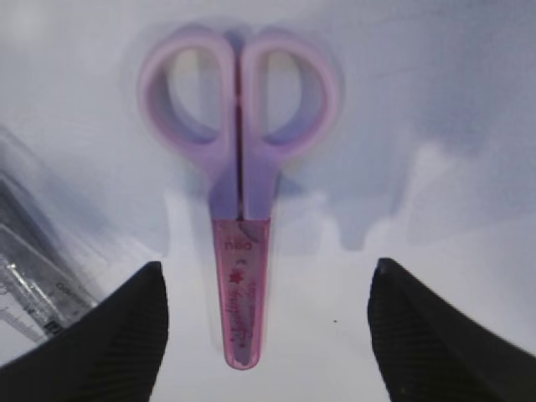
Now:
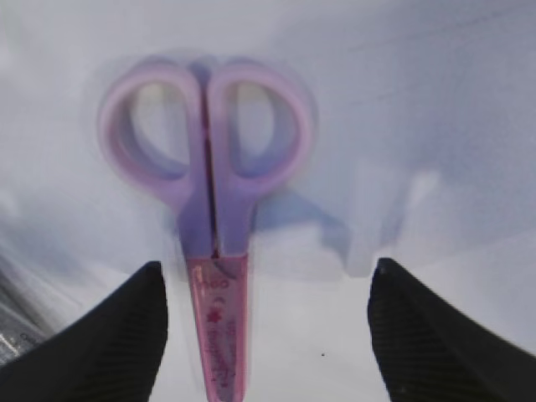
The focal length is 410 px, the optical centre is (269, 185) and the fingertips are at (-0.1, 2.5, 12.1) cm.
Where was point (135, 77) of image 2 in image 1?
[174, 43]
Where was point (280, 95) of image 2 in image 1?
[310, 65]
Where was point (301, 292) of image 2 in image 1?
[317, 260]
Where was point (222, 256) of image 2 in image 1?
[246, 219]
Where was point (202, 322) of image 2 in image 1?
[224, 283]
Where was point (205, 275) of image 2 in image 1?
[230, 236]
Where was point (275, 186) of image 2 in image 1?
[299, 154]
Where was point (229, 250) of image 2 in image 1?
[253, 214]
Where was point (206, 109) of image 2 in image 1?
[239, 76]
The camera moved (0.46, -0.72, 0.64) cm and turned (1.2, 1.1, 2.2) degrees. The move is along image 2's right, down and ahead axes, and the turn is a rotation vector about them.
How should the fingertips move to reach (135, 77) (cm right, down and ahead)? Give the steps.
Same point in image 1: (174, 43)
Lens distortion: small
With the camera's turn undone = (174, 43) rotated by (-1.2, -1.1, -2.2) degrees = (161, 56)
Disparity in x = 161 - 135 = 26 px
Pixels from centre = 161 - 269 = -108 px
Depth = (focal length · move right - pixels from centre · move ahead) / disparity = (410 · 0.46 - (-108) · 0.64) / 26 = (188.6 - (-69.12)) / 26 = 257.72 / 26 = 9.9 cm
Right of the camera = (x - centre x) · depth / focal length = (135 - 269) · 9.9 / 410 = -3.2 cm
Down from the camera = (y - centre y) · depth / focal length = (77 - 185) · 9.9 / 410 = -2.6 cm
Offset = (right, down, depth) - fingertips = (-3.2, -2.6, 9.9) - (-0.1, 2.5, 12.1) = (-3.1, -5.1, -2.2) cm
If I closed now, would that point be between the fingertips? no
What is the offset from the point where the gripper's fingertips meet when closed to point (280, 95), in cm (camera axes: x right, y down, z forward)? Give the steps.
Same point in image 1: (310, 65)
Lens distortion: small
With the camera's turn undone = (310, 65) rotated by (-1.2, -1.1, -2.2) degrees = (297, 73)
Disparity in y = 73 - 95 = -22 px
Pixels from centre = 73 - 185 = -112 px
Depth = (focal length · move down - pixels from centre · move ahead) / disparity = (410 · (-0.72) - (-112) · 0.64) / (-22) = (-295.2 - (-71.68)) / (-22) = -223.52 / (-22) = 10.2 cm
Right of the camera = (x - centre x) · depth / focal length = (280 - 269) · 10.2 / 410 = 0.3 cm
Down from the camera = (y - centre y) · depth / focal length = (95 - 185) · 10.2 / 410 = -2.2 cm
Offset = (right, down, depth) - fingertips = (0.3, -2.2, 10.2) - (-0.1, 2.5, 12.1) = (0.4, -4.7, -1.9) cm
If I closed now, would that point be between the fingertips? no
